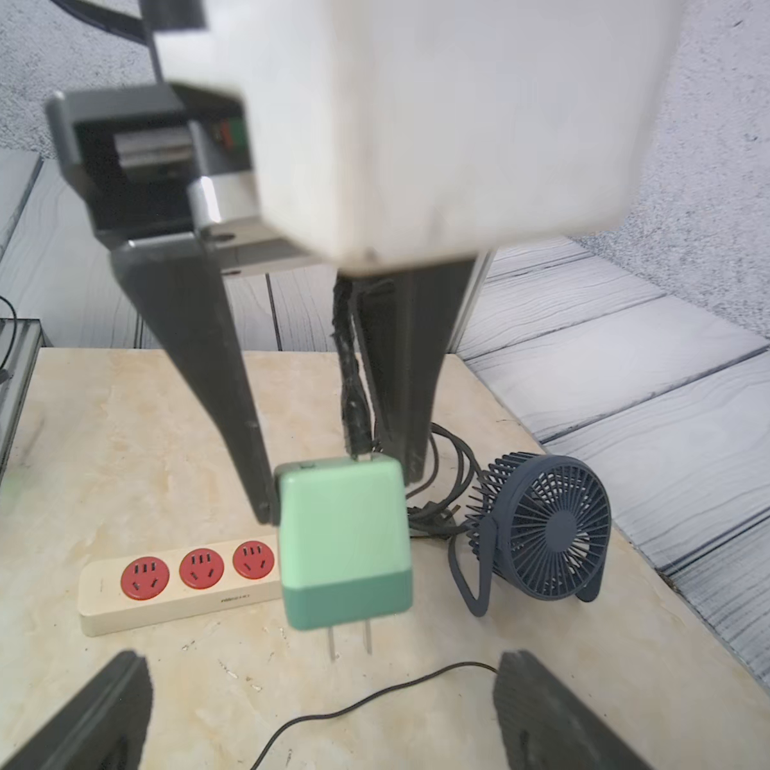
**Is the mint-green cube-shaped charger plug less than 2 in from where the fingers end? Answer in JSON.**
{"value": true}

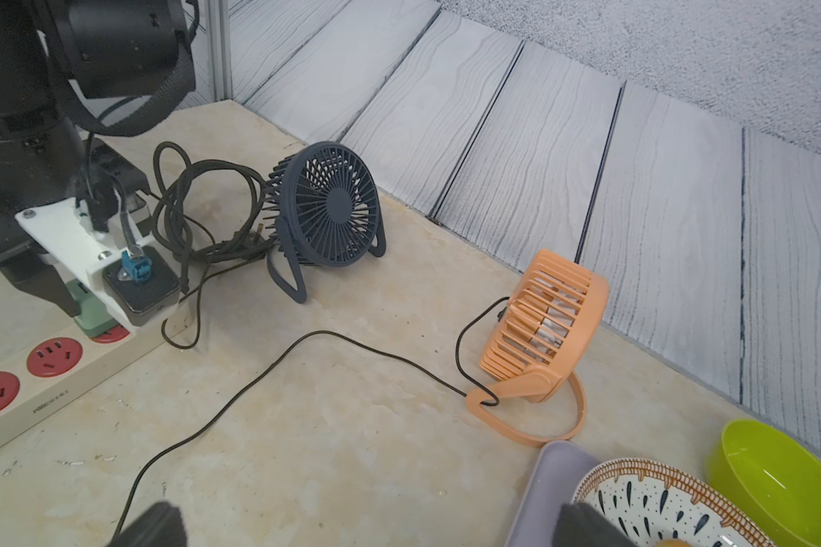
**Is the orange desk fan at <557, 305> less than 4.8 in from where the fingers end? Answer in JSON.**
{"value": false}

